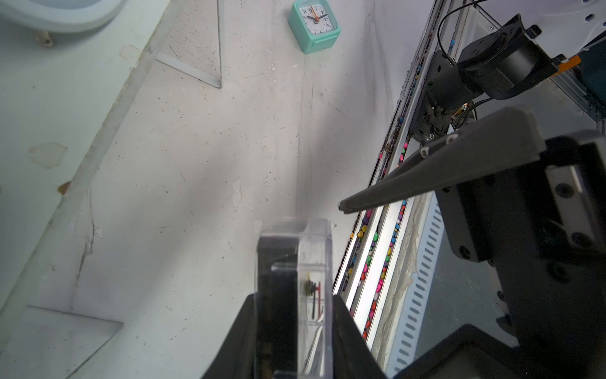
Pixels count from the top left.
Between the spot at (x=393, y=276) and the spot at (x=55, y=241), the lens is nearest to the spot at (x=55, y=241).
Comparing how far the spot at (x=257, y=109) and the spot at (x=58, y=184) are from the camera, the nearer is the spot at (x=58, y=184).
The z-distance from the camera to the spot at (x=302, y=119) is 319 mm.
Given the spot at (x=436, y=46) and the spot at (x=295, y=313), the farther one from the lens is the spot at (x=436, y=46).
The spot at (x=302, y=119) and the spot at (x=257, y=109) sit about 67 mm from each other.
